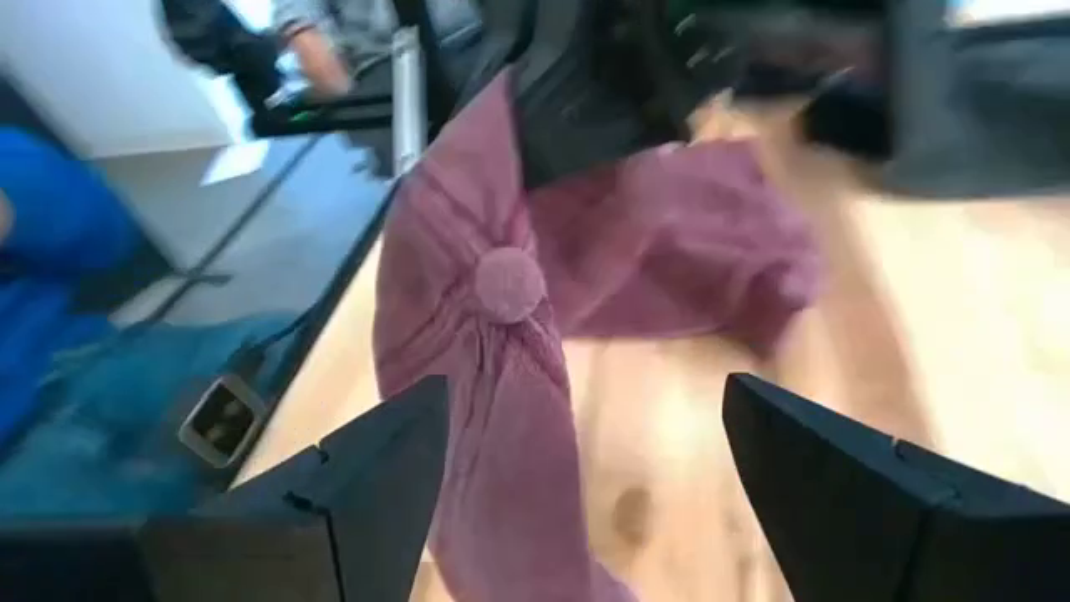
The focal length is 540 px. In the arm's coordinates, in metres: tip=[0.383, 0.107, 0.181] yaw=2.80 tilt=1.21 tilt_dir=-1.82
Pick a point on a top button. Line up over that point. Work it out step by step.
Top button: pixel (510, 283)
Going straight down, the gripper lands: below the image
Offset right in the image ≈ -0.019 m
Offset up in the image ≈ 0.040 m
Image right, in the arm's axes = (cos(yaw), sin(yaw)) = (cos(2.80), sin(2.80)) = (-0.942, 0.335)
Image up, in the arm's axes = (-sin(yaw), cos(yaw)) = (-0.335, -0.942)
Move = offset right · image right + offset up · image up = -0.019 · (-0.942, 0.335) + 0.040 · (-0.335, -0.942) = (0.004, -0.044) m
Target = tip + move = (0.383, 0.107) + (0.004, -0.044) = (0.387, 0.063) m
Length of the move = √(0.004² + (-0.044)²) = 0.044 m
Lined up to begin with (within 0.02 m)? 0.044 ≥ 0.02, so no
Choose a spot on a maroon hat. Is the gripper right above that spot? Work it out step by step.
Maroon hat: pixel (622, 253)
Going straight down, the gripper lands: below the image
Offset right in the image ≈ 0.010 m
Offset up in the image ≈ 0.220 m
Image right, in the arm's axes = (cos(yaw), sin(yaw)) = (cos(2.80), sin(2.80)) = (-0.942, 0.335)
Image up, in the arm's axes = (-sin(yaw), cos(yaw)) = (-0.335, -0.942)
Move = offset right · image right + offset up · image up = 0.010 · (-0.942, 0.335) + 0.220 · (-0.335, -0.942) = (-0.083, -0.204) m
Target = tip + move = (0.383, 0.107) + (-0.083, -0.204) = (0.300, -0.097) m
Length of the move = √((-0.083)² + (-0.204)²) = 0.220 m
Lined up (within 0.02 m)? 0.220 ≥ 0.02, so no
